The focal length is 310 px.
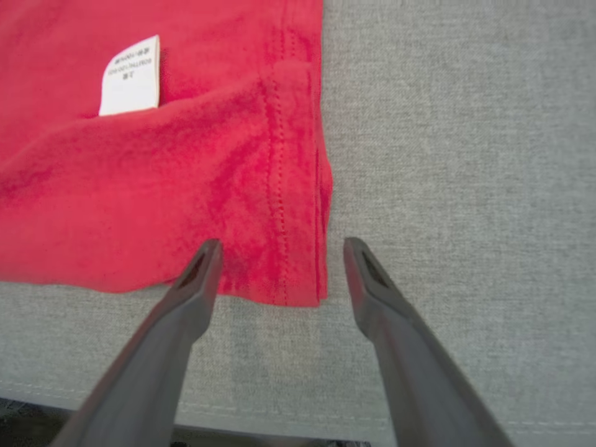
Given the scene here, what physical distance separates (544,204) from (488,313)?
4.5cm

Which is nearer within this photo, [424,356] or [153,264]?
[424,356]

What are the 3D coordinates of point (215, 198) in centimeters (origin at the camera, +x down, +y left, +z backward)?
(-1.0, 3.3, -11.9)

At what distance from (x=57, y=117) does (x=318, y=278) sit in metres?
0.14

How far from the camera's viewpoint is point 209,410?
0.12 meters

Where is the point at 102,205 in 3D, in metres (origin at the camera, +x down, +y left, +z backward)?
(-0.008, 0.085, -0.125)

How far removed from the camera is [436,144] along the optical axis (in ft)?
0.41

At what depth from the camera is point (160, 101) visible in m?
0.12

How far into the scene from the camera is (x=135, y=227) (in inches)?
4.84

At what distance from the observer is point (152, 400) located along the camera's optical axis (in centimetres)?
5.8

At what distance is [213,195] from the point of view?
0.12m

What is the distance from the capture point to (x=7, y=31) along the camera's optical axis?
132mm

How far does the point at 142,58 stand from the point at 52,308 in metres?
0.12

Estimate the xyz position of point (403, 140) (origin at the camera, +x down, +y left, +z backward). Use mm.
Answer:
(-33, -41, -125)

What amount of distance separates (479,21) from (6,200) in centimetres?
22.2

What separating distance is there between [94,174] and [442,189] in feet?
0.47

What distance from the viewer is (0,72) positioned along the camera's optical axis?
0.13 metres

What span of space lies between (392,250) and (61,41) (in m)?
0.18

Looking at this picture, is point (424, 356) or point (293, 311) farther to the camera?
point (293, 311)

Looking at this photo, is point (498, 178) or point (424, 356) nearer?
point (424, 356)

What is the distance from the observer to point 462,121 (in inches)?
4.91
